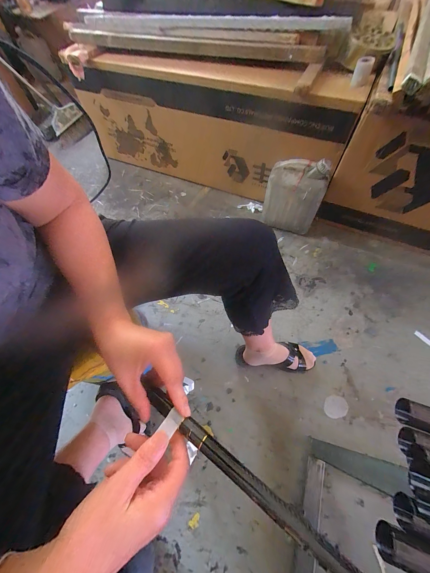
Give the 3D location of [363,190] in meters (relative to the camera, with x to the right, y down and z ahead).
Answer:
(0.535, -0.346, 0.803)

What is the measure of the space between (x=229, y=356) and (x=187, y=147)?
89.5 cm

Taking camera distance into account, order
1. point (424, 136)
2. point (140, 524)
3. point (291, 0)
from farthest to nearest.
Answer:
point (291, 0) → point (424, 136) → point (140, 524)

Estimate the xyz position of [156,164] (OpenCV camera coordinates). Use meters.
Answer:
(-0.295, -0.617, 1.121)

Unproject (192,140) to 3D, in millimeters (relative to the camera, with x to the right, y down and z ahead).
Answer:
(-95, -618, 944)

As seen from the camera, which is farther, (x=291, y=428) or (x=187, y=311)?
(x=187, y=311)

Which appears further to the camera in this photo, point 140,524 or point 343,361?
point 343,361

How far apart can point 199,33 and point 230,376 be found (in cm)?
113.3

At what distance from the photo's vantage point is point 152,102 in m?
0.89

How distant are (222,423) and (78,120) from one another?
1800 millimetres

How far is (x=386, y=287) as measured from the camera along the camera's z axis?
2.657 ft

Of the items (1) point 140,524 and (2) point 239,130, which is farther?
(2) point 239,130

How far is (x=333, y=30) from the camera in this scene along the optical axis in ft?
2.20

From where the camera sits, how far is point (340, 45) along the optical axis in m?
0.66

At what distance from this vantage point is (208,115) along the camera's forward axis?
32.85 inches

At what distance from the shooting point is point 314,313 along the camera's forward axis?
0.78 metres

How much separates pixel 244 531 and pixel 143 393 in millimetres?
559

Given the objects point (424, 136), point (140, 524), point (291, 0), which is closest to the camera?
point (140, 524)

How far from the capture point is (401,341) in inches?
28.15

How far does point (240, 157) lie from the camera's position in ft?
2.97

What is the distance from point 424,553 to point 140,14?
1.40 m

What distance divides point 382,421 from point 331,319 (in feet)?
1.01

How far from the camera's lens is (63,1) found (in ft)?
4.56
